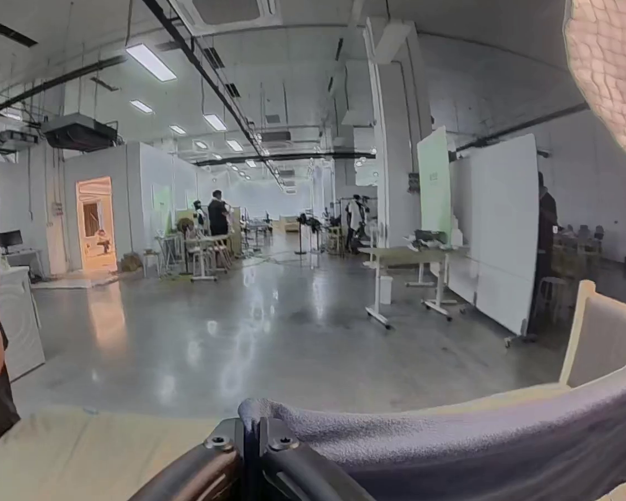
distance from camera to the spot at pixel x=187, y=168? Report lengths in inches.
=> 271.8in
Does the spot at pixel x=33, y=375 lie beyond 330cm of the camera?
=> No
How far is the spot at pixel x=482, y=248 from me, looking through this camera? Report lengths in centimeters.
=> 324.1cm
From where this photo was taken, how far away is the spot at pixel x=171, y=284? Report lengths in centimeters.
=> 487.8cm
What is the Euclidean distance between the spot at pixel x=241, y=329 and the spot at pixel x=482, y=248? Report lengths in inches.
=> 107.9in
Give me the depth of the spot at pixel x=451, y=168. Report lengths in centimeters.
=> 396.4cm
